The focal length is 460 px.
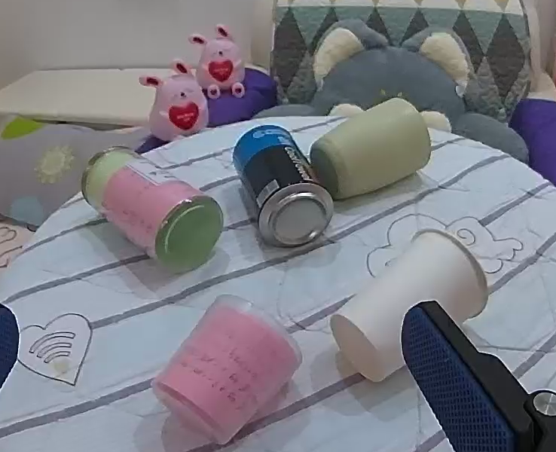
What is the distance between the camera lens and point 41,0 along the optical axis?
1.460 metres

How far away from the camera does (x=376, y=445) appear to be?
0.247 metres

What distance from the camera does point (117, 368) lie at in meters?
0.292

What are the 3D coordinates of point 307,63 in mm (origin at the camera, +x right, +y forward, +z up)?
(78, 1092, 395)

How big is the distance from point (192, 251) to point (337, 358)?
0.143m

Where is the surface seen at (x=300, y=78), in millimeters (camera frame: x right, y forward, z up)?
(62, 1102, 359)

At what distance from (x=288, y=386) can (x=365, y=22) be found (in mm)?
986

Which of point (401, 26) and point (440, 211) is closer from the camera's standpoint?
point (440, 211)

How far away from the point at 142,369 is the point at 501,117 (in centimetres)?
100.1

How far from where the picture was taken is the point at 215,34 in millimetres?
985

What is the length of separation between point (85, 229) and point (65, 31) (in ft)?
4.832

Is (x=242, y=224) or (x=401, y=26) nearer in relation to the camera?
(x=242, y=224)

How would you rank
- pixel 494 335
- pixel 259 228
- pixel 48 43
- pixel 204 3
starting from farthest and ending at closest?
1. pixel 48 43
2. pixel 204 3
3. pixel 259 228
4. pixel 494 335

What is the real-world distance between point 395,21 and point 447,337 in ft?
3.569

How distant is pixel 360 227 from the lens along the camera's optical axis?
1.342 feet

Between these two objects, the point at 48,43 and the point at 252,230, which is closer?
the point at 252,230

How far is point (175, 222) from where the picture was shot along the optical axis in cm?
33.9

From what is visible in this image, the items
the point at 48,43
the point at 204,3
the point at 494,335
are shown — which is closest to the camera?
the point at 494,335

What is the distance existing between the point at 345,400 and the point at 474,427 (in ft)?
0.675

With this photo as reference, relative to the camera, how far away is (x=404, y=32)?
1.019m

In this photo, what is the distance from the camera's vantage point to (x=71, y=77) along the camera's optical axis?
154.3 cm

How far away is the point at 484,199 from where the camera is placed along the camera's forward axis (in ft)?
1.403

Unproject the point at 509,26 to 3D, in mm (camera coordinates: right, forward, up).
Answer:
(583, 954, 455)
